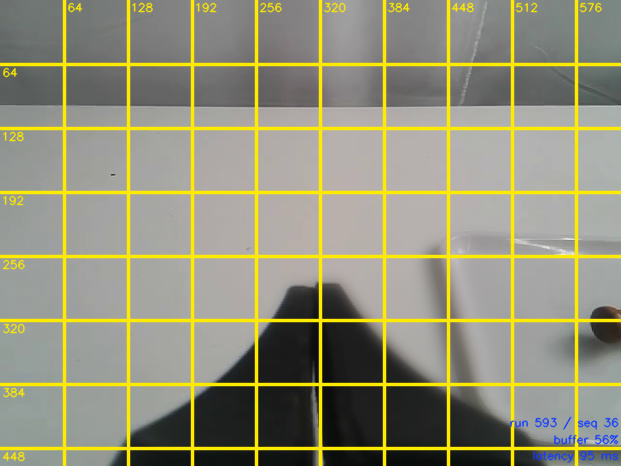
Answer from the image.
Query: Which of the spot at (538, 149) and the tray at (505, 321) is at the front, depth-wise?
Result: The tray at (505, 321)
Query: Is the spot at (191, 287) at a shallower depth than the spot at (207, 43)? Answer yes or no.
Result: Yes
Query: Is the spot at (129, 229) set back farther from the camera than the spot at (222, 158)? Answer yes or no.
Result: No
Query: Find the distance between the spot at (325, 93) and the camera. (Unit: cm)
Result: 66.6 cm
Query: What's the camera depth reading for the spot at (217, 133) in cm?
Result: 57.4 cm
